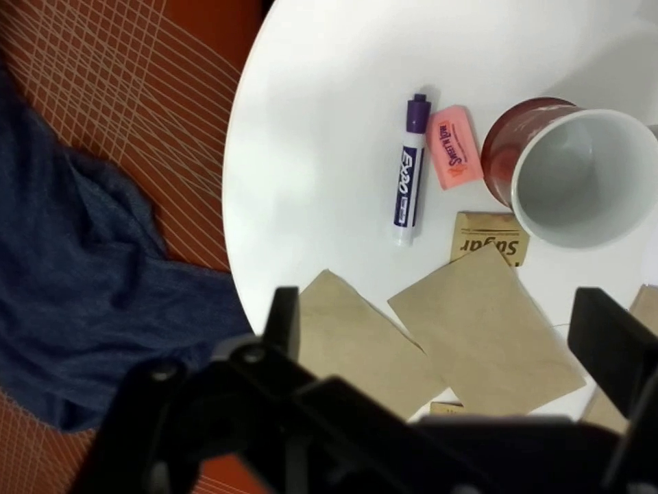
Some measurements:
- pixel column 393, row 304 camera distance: 18.1 inches.
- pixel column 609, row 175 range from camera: 14.3 inches.
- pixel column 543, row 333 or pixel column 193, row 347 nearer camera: Pixel column 543, row 333.
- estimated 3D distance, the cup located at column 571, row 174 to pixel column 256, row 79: 10.3 inches.
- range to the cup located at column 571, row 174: 15.8 inches.
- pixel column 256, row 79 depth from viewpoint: 15.5 inches.
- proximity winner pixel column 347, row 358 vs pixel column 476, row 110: Pixel column 476, row 110.
